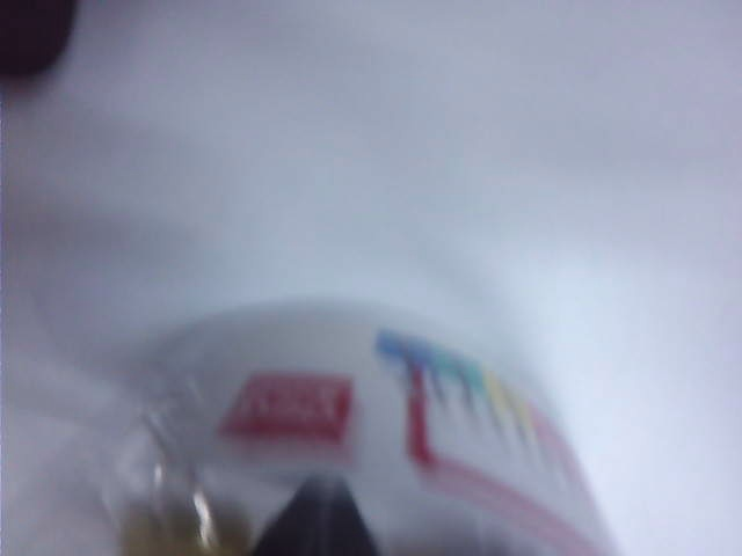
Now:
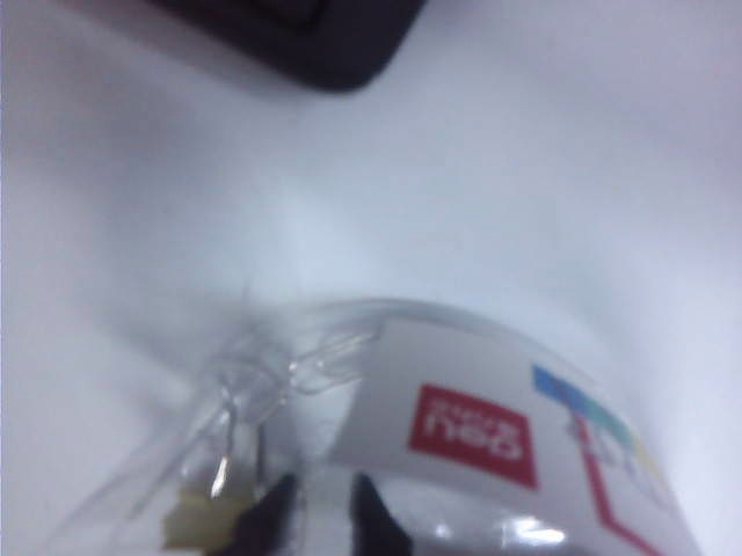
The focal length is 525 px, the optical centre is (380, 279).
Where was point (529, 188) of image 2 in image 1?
[265, 153]
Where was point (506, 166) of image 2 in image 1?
[237, 137]
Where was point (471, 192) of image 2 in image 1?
[216, 169]
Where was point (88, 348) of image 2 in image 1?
out of view
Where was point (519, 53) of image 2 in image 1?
[212, 31]
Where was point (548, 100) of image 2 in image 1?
[252, 68]
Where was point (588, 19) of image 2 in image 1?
out of view
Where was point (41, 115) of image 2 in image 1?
out of view
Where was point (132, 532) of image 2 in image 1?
out of view
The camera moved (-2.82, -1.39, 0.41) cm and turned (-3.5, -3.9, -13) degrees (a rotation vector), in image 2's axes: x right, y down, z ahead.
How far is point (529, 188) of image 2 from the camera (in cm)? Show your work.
Same point in image 1: (265, 153)
Lens distortion: small
Corrected for the turn = (265, 153) rotated by (3.5, 3.9, 13) degrees = (335, 101)
Shift in x = 335 - 529 = -194 px
Pixels from centre = 335 - 380 = -45 px
Depth = (focal length * move right - pixels from centre * move ahead) / shift = (525 * (-2.82) - (-45) * 0.41) / (-194) = (-1480.5 - (-18.45)) / (-194) = -1462.05 / (-194) = 7.5 cm
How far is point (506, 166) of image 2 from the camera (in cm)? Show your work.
Same point in image 1: (237, 137)
Lens distortion: small
Corrected for the turn = (237, 137) rotated by (3.5, 3.9, 13) degrees = (311, 80)
Shift in x = 311 - 506 = -195 px
Pixels from centre = 311 - 380 = -69 px
Depth = (focal length * move right - pixels from centre * move ahead) / shift = (525 * (-2.82) - (-69) * 0.41) / (-195) = (-1480.5 - (-28.29)) / (-195) = -1452.21 / (-195) = 7.4 cm
